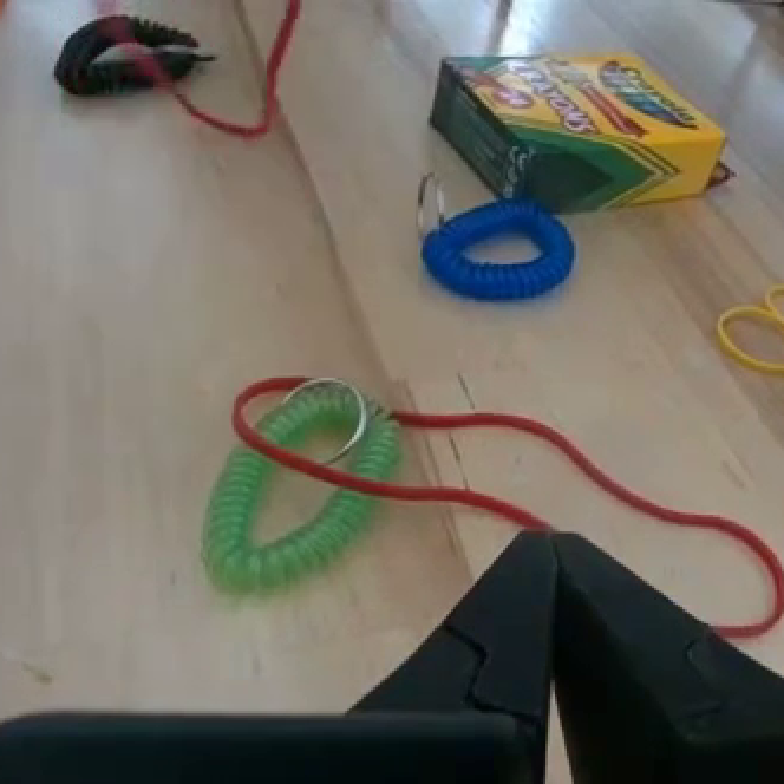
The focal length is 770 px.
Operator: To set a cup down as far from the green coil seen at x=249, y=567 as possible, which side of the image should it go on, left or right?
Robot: right
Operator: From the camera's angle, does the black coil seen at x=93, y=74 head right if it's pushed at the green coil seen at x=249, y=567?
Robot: yes
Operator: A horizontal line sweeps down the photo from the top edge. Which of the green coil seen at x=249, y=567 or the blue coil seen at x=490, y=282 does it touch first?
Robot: the blue coil
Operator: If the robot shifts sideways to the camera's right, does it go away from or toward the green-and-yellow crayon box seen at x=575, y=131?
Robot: toward
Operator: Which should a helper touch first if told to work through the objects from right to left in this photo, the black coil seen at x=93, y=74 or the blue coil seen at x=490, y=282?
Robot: the blue coil
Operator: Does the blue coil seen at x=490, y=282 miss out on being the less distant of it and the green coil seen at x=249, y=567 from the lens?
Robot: yes
